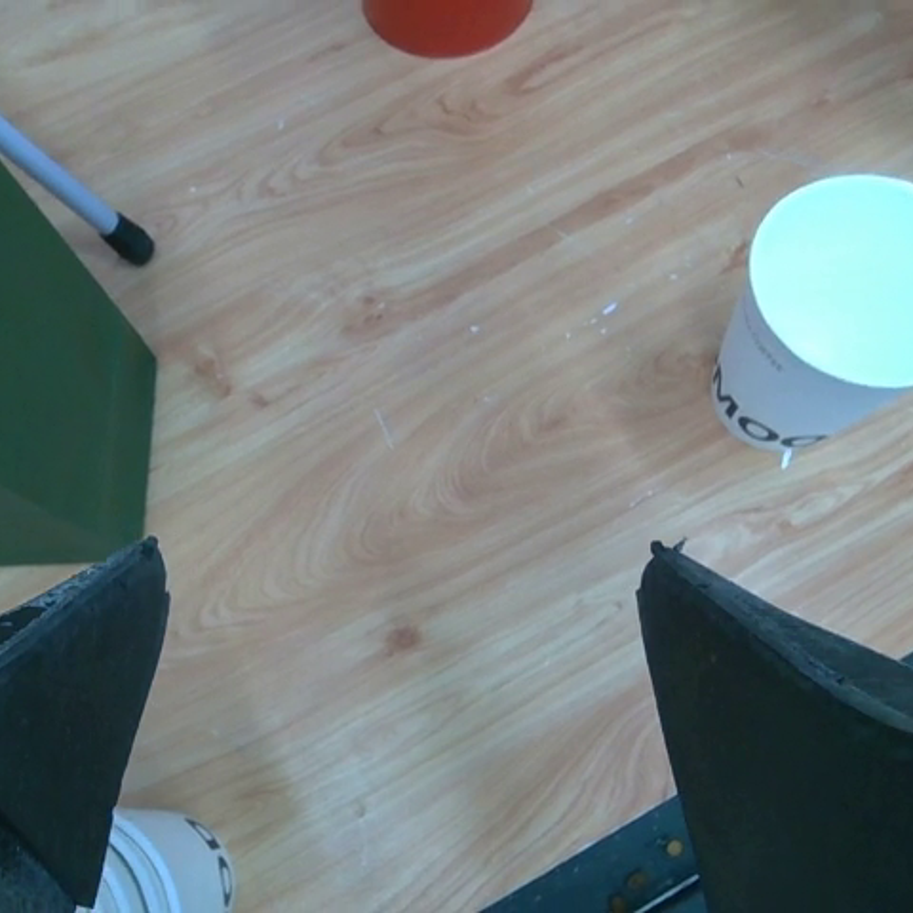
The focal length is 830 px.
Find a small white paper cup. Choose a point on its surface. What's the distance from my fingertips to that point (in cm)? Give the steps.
Where the fingertips would meet: pixel (402, 561), depth ≈ 14.9 cm
Small white paper cup: pixel (868, 309), depth ≈ 30.1 cm
Forward = object depth - fingertip depth = 30.1 - 14.9 = 15.2 cm
Right of the fingertips ≈ 17.0 cm
Down from the fingertips ≈ -7.5 cm
Distance = sqrt(forward^2 + right^2 + down^2) = sqrt(15.2^2 + 17.0^2 + (-7.5)^2) = 24.0 cm
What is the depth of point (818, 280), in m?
0.306
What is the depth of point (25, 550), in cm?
37.3
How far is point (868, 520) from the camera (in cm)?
38.1
